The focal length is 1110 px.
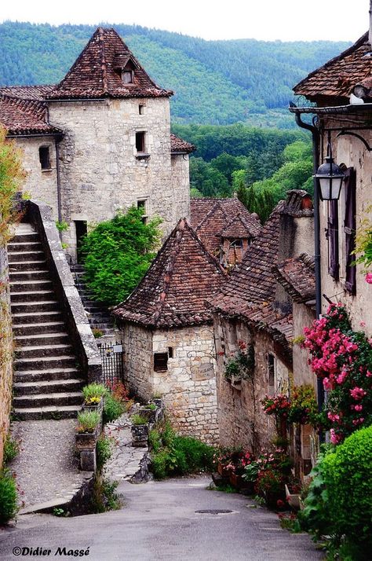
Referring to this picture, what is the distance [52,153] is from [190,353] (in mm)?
17543

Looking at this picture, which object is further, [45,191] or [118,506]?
[45,191]

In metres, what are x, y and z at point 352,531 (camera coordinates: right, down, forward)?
(1.44, 2.16, 9.62)

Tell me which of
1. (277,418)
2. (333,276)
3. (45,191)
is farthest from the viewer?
(45,191)

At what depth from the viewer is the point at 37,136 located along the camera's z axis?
41.6m

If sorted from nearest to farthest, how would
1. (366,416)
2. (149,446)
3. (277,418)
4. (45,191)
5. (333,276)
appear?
1. (366,416)
2. (333,276)
3. (277,418)
4. (149,446)
5. (45,191)

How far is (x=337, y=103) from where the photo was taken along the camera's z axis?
1315cm

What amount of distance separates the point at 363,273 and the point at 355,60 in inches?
114

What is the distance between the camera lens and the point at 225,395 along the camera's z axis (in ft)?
72.7

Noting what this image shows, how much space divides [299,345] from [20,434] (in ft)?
13.7

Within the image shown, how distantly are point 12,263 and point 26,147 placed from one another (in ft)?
76.3

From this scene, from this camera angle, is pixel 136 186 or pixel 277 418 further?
pixel 136 186

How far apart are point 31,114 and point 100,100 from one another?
3.11m

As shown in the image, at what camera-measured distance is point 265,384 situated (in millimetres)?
18953

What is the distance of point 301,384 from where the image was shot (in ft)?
52.5

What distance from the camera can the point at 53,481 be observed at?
14.3m

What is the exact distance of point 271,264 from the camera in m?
20.4

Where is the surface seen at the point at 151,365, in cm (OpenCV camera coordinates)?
(-82, 204, 2672)

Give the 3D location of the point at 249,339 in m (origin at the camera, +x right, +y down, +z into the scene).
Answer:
(1.13, 1.04, 19.84)

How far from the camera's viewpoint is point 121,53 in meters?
42.8

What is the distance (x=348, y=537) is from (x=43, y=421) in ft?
23.6

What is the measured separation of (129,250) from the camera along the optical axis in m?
41.9
